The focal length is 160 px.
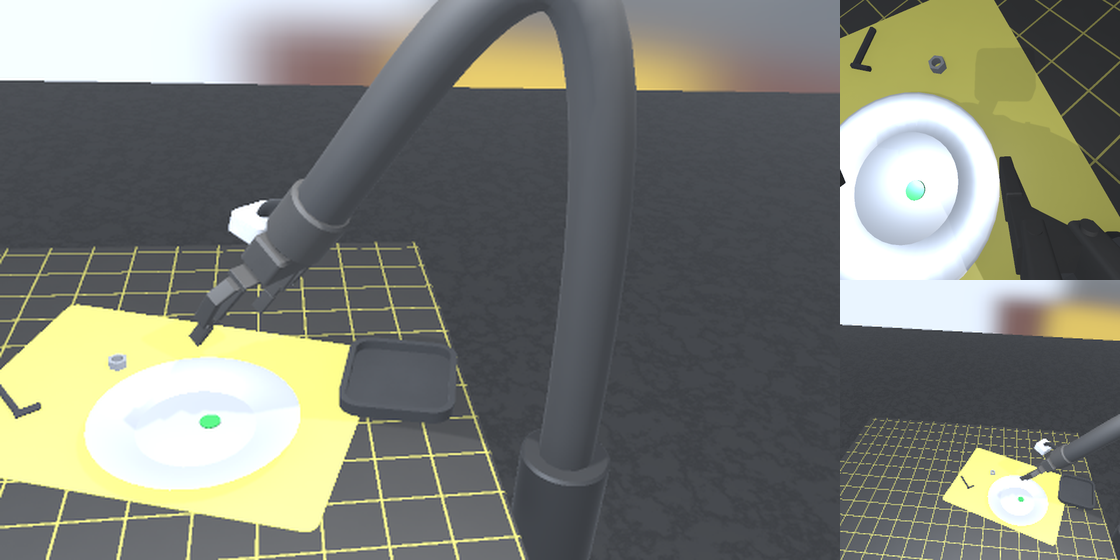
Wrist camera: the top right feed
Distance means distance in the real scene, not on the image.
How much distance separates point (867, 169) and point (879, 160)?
0.017m

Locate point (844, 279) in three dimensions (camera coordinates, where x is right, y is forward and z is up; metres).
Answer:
(-0.129, 0.159, -0.134)

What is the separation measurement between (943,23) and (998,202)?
0.828ft

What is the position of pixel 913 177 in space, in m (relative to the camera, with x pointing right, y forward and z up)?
(-0.074, 0.184, -0.042)

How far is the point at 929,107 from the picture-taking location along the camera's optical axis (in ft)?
0.624

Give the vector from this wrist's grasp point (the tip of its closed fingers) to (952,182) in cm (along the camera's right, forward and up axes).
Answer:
(0.3, 8.5, -3.0)

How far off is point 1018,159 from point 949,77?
13.7 centimetres

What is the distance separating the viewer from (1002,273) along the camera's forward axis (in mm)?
153

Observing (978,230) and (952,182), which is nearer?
(978,230)

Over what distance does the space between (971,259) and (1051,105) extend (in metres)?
0.179

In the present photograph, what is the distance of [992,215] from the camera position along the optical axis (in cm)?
15.0

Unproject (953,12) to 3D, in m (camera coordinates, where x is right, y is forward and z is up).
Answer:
(-0.037, 0.235, 0.186)

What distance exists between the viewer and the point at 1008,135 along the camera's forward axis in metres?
0.183

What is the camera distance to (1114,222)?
148mm

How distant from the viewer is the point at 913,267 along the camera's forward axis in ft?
0.515

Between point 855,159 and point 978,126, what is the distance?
152mm

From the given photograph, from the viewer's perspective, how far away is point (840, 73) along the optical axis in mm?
239

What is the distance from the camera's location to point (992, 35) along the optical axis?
217 millimetres

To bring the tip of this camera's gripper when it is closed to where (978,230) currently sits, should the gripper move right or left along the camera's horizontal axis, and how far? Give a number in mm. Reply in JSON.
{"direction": "right", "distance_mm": 32}

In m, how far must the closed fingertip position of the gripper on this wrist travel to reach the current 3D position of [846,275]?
0.164

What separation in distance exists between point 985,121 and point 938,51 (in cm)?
12.3

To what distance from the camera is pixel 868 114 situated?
0.651 ft
